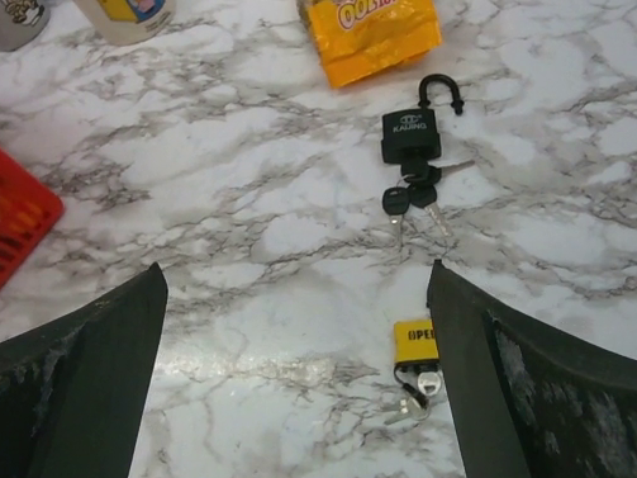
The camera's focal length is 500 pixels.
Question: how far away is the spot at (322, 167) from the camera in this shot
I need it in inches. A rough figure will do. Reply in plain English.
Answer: The spot at (322, 167) has a depth from the camera of 20 inches.

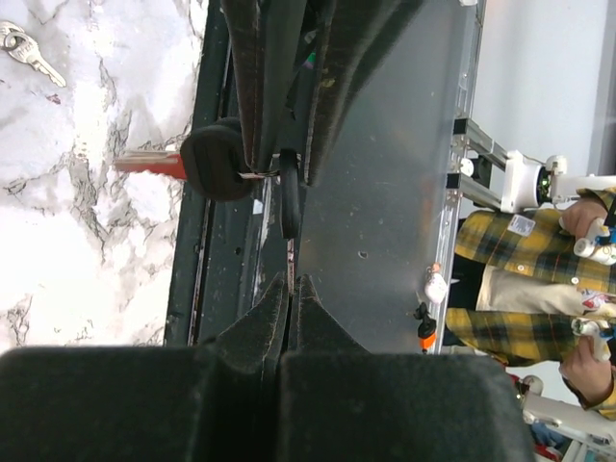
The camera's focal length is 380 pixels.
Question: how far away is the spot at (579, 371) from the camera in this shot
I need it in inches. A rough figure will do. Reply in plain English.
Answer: The spot at (579, 371) has a depth from the camera of 31 inches.

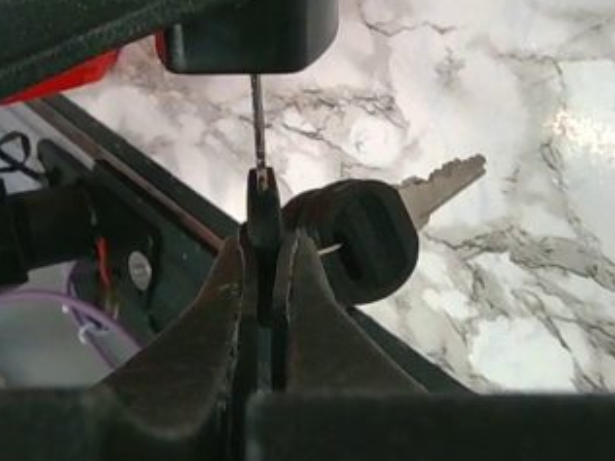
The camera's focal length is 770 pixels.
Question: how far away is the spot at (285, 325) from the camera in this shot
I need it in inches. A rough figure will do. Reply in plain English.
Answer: The spot at (285, 325) has a depth from the camera of 4 inches.

